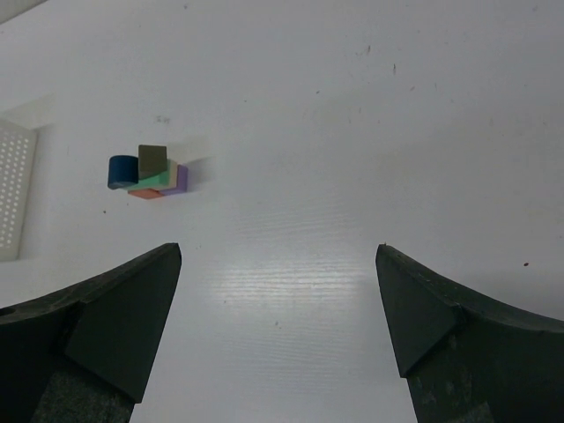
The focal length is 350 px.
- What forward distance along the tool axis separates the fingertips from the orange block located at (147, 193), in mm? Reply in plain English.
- 186 millimetres ahead.
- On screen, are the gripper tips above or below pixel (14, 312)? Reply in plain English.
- In the image, the gripper tips are above pixel (14, 312).
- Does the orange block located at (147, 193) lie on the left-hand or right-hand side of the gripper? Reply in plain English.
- It's left for the orange block located at (147, 193).
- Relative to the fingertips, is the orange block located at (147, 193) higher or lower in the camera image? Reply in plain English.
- The orange block located at (147, 193) is higher in the camera image.
